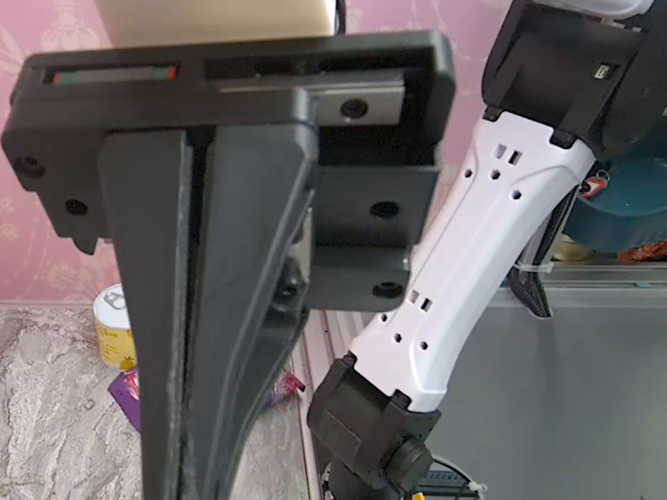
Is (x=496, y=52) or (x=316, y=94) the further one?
(x=496, y=52)

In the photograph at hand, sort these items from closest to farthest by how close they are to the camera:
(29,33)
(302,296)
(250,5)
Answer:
(250,5), (302,296), (29,33)

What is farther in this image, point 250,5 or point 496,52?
point 496,52

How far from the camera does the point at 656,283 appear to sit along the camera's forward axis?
0.875 meters

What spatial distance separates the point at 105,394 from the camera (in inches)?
23.38

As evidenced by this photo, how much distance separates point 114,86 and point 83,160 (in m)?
0.017

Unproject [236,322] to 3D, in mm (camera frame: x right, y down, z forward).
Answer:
(-19, 13, 111)

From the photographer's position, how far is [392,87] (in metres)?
0.137

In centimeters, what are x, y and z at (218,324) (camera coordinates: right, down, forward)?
(-2.2, 1.3, 11.0)

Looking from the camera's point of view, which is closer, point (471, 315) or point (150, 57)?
point (150, 57)

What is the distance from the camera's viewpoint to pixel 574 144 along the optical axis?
0.425 meters

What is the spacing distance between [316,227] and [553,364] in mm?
632

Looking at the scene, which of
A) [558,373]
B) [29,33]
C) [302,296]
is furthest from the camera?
[558,373]

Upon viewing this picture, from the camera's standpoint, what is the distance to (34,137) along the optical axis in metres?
0.122

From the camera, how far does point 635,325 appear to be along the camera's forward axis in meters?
0.803

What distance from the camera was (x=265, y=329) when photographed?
14.7 centimetres

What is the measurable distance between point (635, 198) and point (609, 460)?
40.4 cm

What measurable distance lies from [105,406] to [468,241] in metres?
0.385

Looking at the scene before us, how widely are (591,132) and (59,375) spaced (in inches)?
20.59

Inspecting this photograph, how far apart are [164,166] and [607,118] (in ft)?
1.172

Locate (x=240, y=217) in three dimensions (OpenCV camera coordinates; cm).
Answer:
(-1.9, -0.6, 11.6)

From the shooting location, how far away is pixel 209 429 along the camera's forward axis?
105 millimetres

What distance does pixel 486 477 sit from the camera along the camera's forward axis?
601 mm
